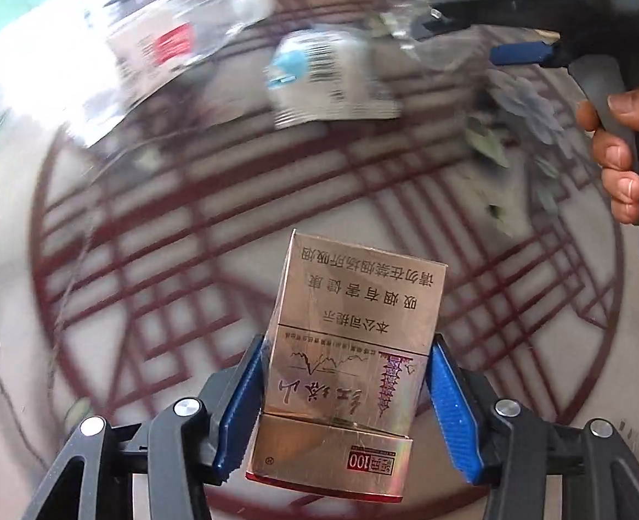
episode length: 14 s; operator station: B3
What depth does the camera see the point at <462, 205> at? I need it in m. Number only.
0.187
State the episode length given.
14 s
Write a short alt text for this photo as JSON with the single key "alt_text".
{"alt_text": "A black and blue gripper around a metallic box with Chinese writing, above a surface with a dark red lattice pattern"}
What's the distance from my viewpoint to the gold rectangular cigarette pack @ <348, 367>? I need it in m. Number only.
0.106
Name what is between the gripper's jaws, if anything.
A shiny gold-pink cigarette pack
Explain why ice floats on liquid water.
Ice floats because it is less dense than liquid water.
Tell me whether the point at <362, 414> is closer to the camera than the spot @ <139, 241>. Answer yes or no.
Yes
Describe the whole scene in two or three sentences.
A two-jawed gripper with blue pads is positioned around a shiny box with Chinese text on it. Below is a pale surface with a large round lattice design in dark red and some flowers. Small plastic packets lie near the top, and a hand holds a black and blue tool at the upper right.
